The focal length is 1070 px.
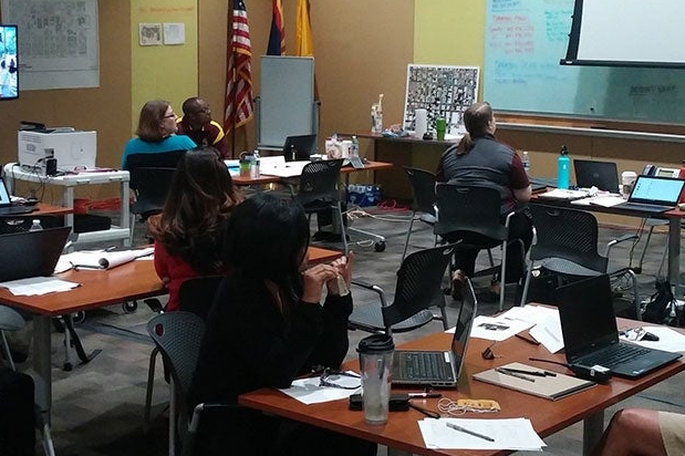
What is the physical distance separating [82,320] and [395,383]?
12.1 ft

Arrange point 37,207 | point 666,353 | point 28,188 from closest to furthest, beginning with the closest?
point 666,353 → point 37,207 → point 28,188

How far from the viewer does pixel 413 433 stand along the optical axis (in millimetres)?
2636

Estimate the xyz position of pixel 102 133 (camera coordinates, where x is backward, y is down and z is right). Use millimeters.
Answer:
(-10222, -907, -2298)

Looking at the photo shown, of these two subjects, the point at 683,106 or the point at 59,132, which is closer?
the point at 59,132

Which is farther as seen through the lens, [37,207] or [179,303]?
[37,207]

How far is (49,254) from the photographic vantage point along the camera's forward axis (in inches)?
172

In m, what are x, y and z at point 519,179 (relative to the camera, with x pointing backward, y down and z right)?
(-6.61, -0.30, 1.10)

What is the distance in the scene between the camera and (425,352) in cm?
327

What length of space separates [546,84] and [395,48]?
1.79 metres

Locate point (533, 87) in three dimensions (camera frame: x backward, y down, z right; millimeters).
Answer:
(-9717, -1282, 1754)

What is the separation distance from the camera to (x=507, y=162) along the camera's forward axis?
260 inches

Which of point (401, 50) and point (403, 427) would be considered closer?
point (403, 427)

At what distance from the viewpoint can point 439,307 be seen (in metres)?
5.23

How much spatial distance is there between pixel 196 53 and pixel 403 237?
339 centimetres

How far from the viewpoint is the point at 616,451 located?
10.1 feet

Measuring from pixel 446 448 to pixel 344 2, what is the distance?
9054 millimetres

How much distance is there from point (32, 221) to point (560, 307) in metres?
3.40

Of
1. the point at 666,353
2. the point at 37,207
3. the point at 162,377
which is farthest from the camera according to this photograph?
the point at 37,207

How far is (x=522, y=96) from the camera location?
32.2 feet

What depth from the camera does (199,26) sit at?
1099 cm

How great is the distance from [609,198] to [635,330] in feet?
10.5

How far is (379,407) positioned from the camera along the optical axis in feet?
8.82
